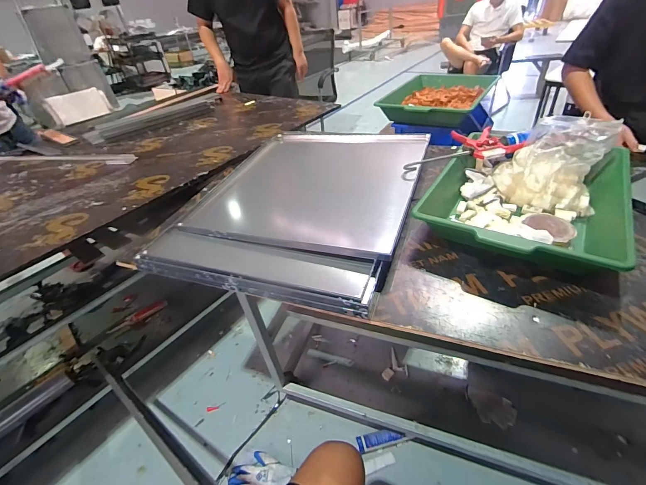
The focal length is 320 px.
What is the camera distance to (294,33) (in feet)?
6.571

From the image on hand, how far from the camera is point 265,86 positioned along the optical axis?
2.132 meters

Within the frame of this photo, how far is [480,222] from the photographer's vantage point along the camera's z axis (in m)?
0.738

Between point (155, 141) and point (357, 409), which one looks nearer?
point (357, 409)

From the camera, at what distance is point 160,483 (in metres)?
1.040

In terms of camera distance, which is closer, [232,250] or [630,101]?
[232,250]

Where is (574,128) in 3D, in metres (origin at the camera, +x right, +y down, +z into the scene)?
(0.617, -0.280, 0.783)

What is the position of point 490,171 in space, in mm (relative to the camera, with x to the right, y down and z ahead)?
(468, -200, 894)

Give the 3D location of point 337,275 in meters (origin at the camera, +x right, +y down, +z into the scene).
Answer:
(0.042, 0.096, 0.918)

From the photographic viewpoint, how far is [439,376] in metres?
1.180

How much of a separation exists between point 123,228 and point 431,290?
143.2cm

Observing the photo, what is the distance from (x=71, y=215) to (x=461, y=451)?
135.3 cm

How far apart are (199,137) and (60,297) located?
1187mm

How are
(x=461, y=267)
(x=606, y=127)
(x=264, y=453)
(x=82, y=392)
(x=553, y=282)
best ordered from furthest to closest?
(x=82, y=392) > (x=264, y=453) > (x=606, y=127) > (x=461, y=267) > (x=553, y=282)

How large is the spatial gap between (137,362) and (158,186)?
780mm

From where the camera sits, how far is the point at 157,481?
1.041m

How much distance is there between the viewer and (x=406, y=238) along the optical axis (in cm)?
75.2

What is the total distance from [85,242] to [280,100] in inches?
44.84

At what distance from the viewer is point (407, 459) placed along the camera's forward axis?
984 mm

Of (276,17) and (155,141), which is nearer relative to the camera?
(155,141)

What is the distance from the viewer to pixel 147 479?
1.050 m

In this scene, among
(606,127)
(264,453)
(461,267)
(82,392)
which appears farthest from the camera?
(82,392)

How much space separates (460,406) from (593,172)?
0.845m
